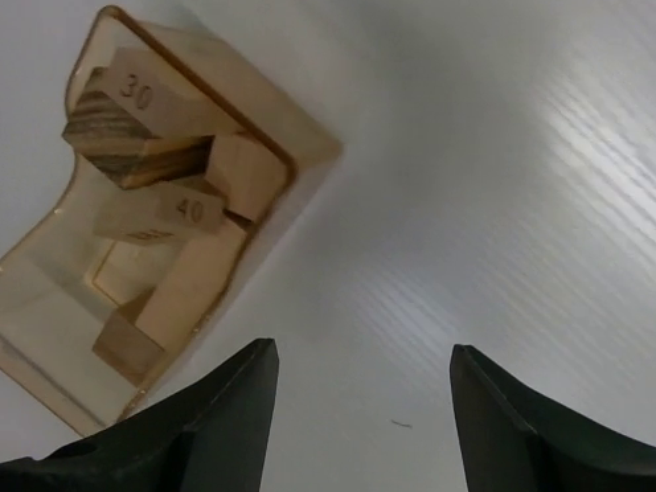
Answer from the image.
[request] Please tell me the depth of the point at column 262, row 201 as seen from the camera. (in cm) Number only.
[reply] 19.8
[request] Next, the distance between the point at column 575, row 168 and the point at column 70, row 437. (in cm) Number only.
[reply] 31.7
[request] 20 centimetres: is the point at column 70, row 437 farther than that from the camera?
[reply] Yes.
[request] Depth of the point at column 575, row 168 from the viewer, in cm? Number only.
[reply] 19.3
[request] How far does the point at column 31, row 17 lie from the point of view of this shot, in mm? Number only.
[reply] 248
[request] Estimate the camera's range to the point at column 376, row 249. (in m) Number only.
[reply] 0.228
